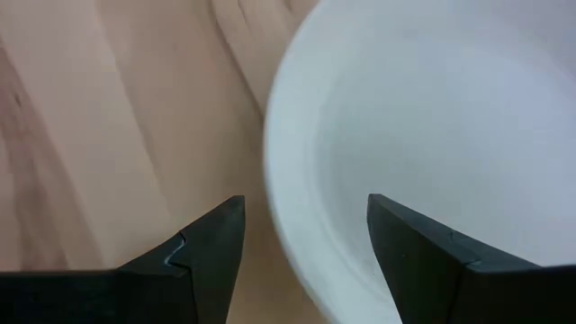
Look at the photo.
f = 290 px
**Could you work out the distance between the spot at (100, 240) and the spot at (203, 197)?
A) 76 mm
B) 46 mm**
B

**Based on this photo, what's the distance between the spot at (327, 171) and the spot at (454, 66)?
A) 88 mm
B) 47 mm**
A

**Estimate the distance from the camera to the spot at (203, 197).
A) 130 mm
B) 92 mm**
A

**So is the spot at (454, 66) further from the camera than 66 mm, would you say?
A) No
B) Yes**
B

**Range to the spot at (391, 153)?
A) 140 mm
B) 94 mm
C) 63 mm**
A

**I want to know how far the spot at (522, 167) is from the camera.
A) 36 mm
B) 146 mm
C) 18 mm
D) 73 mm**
B

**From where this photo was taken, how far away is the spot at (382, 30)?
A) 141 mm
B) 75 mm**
A

